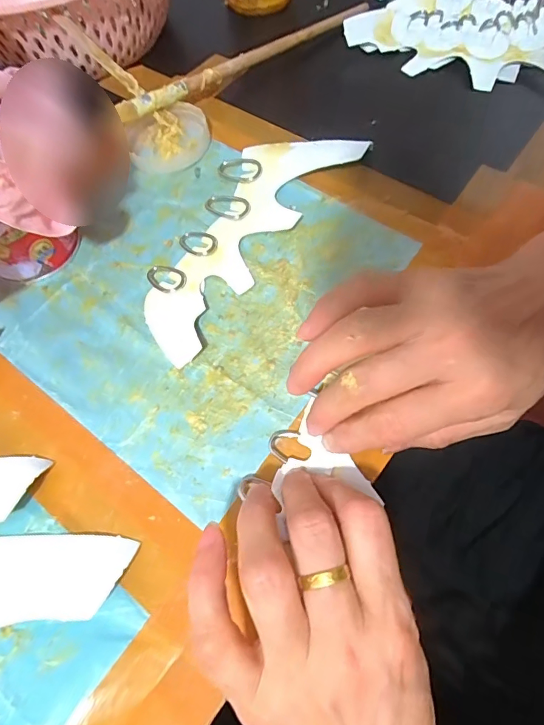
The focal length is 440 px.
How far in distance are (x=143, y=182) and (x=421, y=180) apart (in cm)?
23.9

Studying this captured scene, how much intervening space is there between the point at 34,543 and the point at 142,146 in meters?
0.29

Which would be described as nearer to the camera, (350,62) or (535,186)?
(535,186)

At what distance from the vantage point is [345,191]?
12.30 inches

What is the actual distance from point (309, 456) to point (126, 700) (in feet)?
0.44

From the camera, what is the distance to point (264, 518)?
0.592 feet

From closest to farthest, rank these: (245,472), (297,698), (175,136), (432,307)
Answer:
(297,698) → (432,307) → (245,472) → (175,136)

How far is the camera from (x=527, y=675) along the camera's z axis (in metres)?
0.35

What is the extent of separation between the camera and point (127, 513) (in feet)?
0.76

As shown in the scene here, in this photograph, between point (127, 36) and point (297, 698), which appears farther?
point (127, 36)

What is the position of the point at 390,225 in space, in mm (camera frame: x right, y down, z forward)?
(82, -95, 299)

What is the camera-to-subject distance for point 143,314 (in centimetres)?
28.4

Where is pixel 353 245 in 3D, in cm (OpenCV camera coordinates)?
(5.5, -7.9, 29.3)

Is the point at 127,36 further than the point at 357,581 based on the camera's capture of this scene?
Yes

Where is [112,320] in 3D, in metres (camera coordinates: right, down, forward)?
(-0.102, -0.027, 0.285)

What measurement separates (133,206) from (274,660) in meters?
0.30

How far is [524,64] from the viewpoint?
344 millimetres

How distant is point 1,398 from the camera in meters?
0.27

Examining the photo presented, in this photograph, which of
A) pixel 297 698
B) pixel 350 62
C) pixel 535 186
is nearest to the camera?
pixel 297 698

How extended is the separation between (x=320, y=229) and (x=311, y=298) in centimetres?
5.7

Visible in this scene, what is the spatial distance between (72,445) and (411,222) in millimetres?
257

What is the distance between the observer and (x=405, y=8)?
14.84 inches

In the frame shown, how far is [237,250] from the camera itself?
296 millimetres
